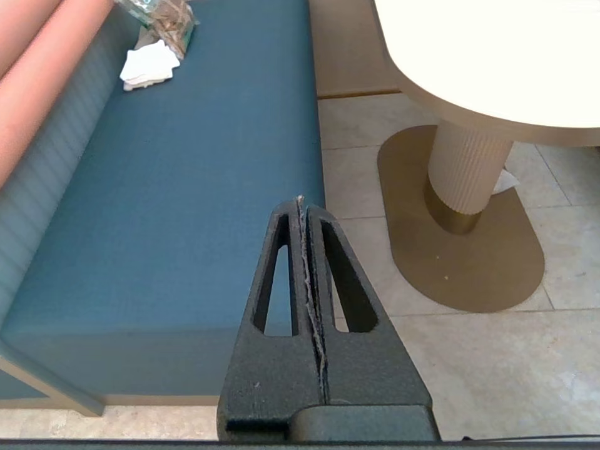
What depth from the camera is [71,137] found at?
83.9 cm

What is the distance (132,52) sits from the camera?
41.66 inches

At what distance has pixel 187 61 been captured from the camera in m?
1.070

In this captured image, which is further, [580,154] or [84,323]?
[580,154]

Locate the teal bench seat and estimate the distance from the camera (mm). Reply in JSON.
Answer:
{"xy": [161, 206], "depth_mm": 742}

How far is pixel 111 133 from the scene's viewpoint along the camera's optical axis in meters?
0.904

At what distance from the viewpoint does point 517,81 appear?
14.44 inches

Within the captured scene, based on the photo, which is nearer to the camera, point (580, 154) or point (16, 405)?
point (16, 405)

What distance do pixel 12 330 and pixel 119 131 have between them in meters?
0.487

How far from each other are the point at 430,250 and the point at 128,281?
89.1cm

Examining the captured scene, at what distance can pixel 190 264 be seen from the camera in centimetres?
65.6

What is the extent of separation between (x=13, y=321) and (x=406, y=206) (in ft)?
3.631

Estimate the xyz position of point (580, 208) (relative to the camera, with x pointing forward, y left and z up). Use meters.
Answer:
(1.312, -0.847, 0.051)

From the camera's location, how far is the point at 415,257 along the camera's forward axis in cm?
122.9

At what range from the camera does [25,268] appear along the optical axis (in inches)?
26.82

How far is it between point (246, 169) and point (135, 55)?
0.551 meters

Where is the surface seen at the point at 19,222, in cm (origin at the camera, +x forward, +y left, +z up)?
(67.3, 49.6, 0.5)

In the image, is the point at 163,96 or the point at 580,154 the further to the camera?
the point at 580,154
